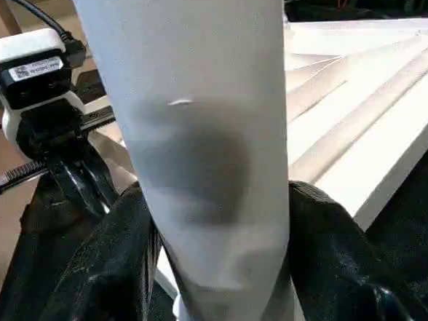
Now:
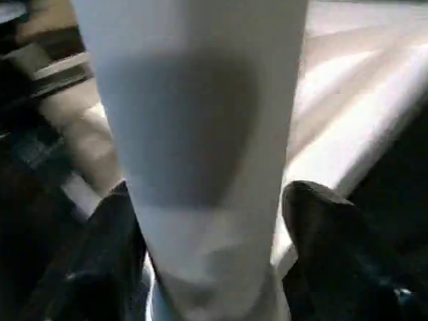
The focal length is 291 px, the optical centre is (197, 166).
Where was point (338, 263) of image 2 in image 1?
on the gripper
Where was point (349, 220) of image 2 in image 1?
on the gripper
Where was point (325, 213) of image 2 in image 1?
on the gripper
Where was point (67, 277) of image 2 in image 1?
on the gripper
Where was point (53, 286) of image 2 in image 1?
on the gripper
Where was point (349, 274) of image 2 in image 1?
on the gripper
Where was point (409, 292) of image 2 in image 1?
on the gripper
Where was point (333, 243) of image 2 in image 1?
on the gripper
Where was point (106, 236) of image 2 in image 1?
on the gripper
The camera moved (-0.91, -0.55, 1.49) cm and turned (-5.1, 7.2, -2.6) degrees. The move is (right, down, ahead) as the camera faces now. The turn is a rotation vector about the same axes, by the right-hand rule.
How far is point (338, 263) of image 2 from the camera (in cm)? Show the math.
In image 1: it moves with the camera, so can't triangulate
Estimated depth ≈ 6.9 cm
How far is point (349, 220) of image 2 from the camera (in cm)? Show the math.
In image 1: it moves with the camera, so can't triangulate
Estimated depth ≈ 7.3 cm
